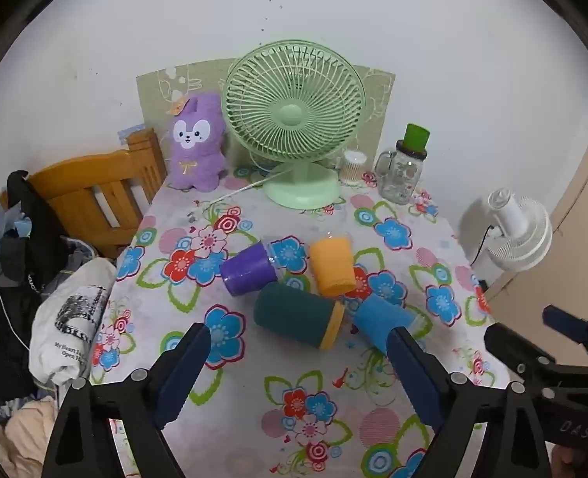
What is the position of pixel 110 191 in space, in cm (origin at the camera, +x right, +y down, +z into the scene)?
(-54.6, -15.6, 55.3)

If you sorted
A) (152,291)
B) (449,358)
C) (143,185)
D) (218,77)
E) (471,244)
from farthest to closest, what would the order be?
(471,244) > (143,185) > (218,77) > (152,291) > (449,358)

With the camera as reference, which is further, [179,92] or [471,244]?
[471,244]

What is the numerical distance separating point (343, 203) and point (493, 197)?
534 mm

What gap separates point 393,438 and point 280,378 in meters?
0.177

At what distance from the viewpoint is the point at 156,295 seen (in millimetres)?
338

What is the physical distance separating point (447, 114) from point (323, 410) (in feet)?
2.345

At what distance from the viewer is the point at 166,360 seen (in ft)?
0.249

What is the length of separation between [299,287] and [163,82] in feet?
1.785

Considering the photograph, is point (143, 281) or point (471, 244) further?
point (471, 244)

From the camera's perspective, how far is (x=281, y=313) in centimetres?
28.4

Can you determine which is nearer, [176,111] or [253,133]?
[253,133]

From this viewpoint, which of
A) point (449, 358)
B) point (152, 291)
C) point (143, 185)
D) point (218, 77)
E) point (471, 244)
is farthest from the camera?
point (471, 244)

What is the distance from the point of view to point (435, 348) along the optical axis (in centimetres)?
29.6

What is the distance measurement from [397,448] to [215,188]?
0.603 meters

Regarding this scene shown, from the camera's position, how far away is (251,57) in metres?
0.256

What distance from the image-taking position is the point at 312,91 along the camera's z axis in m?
0.280

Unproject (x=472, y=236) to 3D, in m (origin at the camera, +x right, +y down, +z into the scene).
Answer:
(0.773, -0.030, 0.833)

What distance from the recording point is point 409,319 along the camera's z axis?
0.260 metres

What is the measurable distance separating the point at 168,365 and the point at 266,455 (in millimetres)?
243

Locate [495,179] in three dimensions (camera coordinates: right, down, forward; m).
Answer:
(0.725, -0.238, 0.620)

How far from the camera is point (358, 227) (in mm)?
465

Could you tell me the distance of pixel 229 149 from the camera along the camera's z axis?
564mm
